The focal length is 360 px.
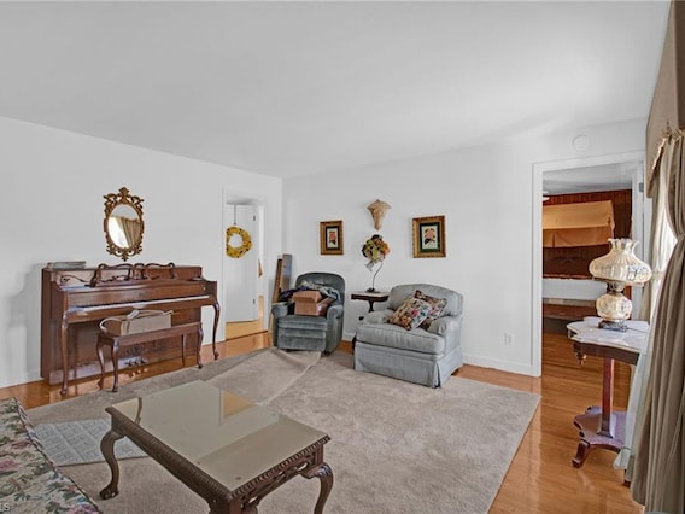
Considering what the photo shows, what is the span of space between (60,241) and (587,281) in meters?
6.48

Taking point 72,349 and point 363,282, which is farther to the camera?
point 363,282

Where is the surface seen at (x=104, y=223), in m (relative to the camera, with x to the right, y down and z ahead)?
(-2.51, -0.35, 3.85)

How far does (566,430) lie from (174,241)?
432cm

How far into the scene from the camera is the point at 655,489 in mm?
1439

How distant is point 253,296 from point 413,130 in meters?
4.21

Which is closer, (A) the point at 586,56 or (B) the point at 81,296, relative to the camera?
(A) the point at 586,56

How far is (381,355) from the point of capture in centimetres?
357

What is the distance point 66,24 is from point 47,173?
6.96 ft

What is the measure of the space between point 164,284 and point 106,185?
1206mm

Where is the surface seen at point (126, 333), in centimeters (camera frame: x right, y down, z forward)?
(-191, 68, 322)

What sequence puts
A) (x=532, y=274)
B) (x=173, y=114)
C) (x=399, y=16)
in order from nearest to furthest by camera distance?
1. (x=399, y=16)
2. (x=173, y=114)
3. (x=532, y=274)

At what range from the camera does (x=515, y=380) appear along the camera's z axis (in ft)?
11.6

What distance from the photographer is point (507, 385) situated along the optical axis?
339 cm

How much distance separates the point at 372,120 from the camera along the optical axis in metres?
3.20

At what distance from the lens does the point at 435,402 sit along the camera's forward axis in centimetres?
298

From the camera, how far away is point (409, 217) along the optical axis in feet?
14.8

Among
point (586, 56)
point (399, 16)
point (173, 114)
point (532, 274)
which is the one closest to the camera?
point (399, 16)

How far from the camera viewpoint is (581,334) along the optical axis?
2235 mm

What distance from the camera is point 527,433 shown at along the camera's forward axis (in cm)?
252

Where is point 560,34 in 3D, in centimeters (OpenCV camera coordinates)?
(115, -118, 192)

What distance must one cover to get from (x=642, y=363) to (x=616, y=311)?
0.54 m

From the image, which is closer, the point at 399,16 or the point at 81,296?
the point at 399,16
